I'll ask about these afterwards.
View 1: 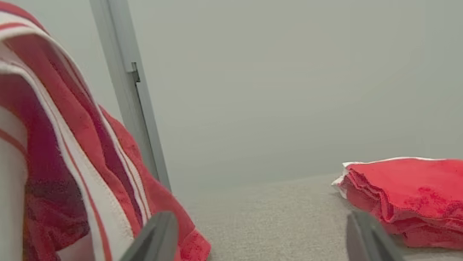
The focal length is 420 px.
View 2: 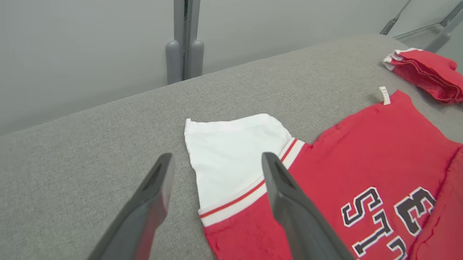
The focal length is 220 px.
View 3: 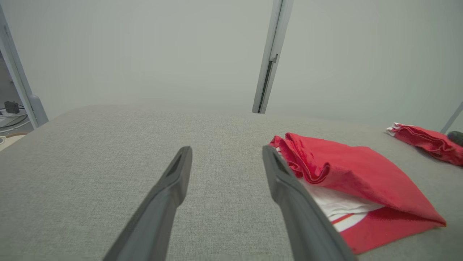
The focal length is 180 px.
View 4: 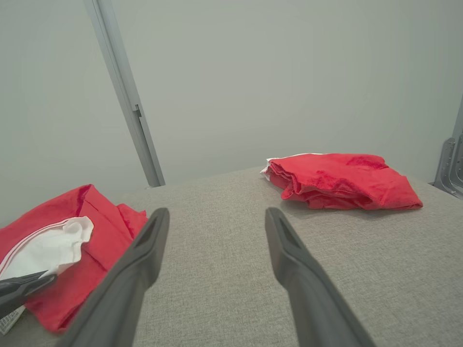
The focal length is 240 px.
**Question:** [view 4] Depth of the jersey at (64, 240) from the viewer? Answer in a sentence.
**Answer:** The jersey at (64, 240) sits about 25.9 cm away.

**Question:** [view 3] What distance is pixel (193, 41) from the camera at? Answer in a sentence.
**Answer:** It's 66.6 cm away.

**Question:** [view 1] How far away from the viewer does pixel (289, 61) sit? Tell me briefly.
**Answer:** About 76.0 cm from the camera.

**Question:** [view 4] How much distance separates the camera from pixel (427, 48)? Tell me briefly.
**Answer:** Somewhere near 71.1 cm.

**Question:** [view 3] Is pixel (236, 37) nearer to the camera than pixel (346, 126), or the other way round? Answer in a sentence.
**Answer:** I'd say pixel (346, 126).

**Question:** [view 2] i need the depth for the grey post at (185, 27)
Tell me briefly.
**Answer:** Around 57.2 cm.

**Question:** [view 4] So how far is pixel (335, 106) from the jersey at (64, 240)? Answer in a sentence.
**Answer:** It comes to 75.9 cm.

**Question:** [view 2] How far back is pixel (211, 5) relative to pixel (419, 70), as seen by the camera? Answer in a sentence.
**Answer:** It's 13.7 cm farther away.

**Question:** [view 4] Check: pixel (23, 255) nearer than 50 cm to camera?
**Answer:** yes

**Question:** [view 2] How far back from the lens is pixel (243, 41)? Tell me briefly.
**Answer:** Maybe 70.7 cm.

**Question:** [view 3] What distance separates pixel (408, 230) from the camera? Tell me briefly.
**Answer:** Estimated at 20.9 cm.

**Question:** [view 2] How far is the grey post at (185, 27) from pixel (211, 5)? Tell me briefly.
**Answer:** Close to 8.3 cm.

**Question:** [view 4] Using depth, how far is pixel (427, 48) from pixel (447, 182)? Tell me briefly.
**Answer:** About 49.0 cm.

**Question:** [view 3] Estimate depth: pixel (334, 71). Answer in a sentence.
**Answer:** It's about 73.5 cm away.

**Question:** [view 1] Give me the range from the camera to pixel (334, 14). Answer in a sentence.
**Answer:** Pixel (334, 14) sits about 73.7 cm away.

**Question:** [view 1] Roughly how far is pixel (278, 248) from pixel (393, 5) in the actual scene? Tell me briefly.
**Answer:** roughly 54.1 cm

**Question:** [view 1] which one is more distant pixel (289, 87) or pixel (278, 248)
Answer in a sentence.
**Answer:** It's pixel (289, 87).

